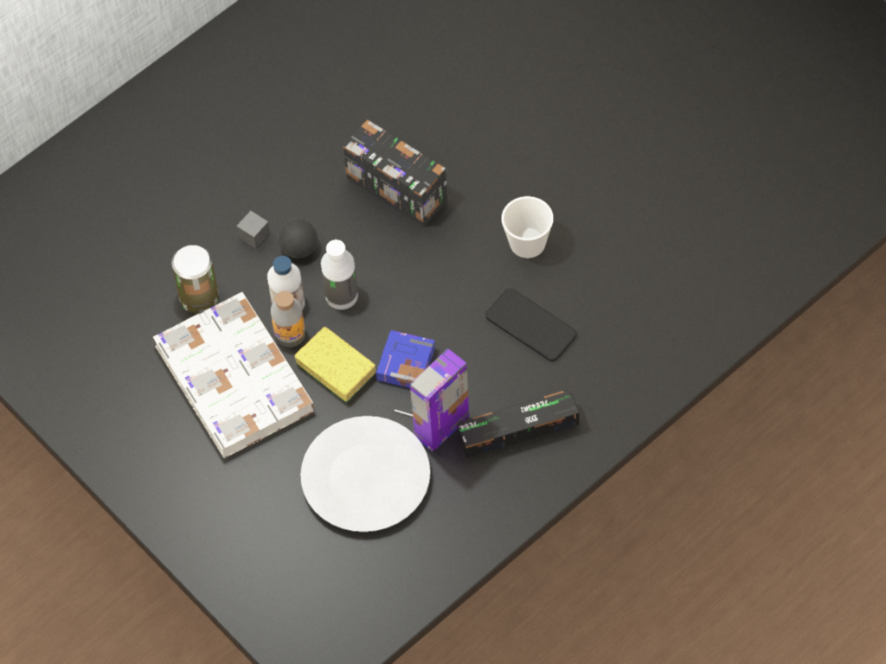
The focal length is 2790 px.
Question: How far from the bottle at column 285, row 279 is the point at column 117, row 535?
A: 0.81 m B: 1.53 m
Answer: A

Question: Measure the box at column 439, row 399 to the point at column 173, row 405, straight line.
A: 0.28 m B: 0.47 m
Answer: B

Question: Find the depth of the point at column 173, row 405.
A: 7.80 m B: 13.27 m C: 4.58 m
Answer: C

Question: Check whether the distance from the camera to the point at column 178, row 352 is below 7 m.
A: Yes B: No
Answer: A

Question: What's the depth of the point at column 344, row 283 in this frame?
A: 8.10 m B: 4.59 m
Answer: B

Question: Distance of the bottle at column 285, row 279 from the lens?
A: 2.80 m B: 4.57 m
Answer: B

